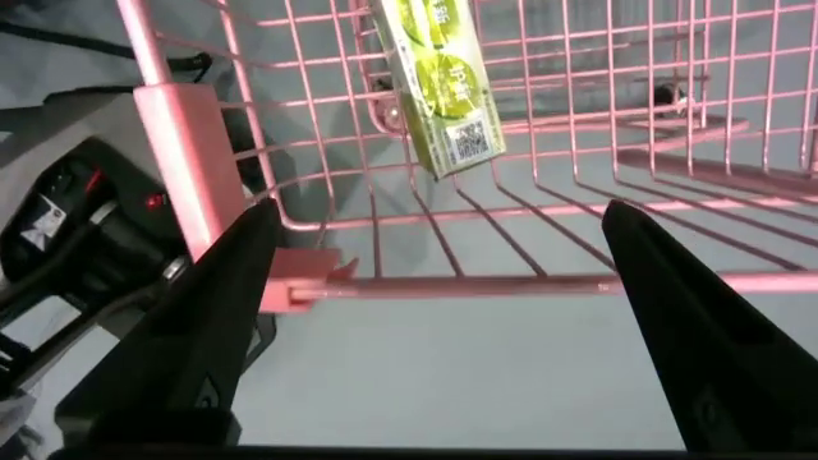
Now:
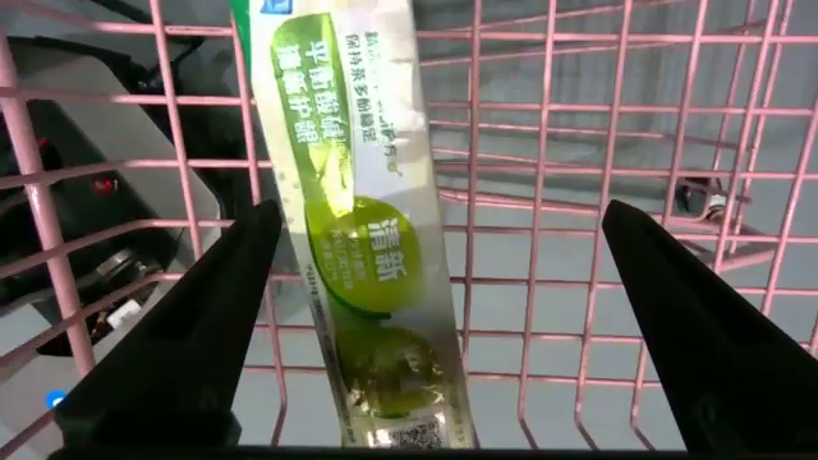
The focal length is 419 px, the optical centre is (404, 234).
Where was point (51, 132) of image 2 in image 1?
[104, 164]
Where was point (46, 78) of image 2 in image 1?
[93, 119]
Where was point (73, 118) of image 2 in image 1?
[120, 148]
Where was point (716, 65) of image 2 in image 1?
out of view
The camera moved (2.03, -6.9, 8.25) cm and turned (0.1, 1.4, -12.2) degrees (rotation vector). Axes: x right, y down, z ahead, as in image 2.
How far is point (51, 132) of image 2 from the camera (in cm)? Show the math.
In image 1: (104, 164)
Lens distortion: small
Corrected for the turn = (104, 164) rotated by (-0.1, -1.4, 12.2) degrees = (110, 100)
Disparity in x = 110 − 51 = 59 px
Pixels from centre = 110 − 404 = -294 px
Depth = (focal length × move right − pixels from centre × move ahead) ÷ disparity = (419 × 2.03 − (-294) × 8.25) ÷ 59 = (850.57 − (-2425.5)) ÷ 59 = 3276.07 ÷ 59 = 55.5 cm
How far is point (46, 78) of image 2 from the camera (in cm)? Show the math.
In image 1: (93, 119)
Lens distortion: small
Corrected for the turn = (93, 119) rotated by (-0.1, -1.4, 12.2) degrees = (109, 52)
Disparity in x = 109 − 46 = 63 px
Pixels from centre = 109 − 404 = -295 px
Depth = (focal length × move right − pixels from centre × move ahead) ÷ disparity = (419 × 2.03 − (-295) × 8.25) ÷ 63 = (850.57 − (-2433.75)) ÷ 63 = 3284.32 ÷ 63 = 52.1 cm
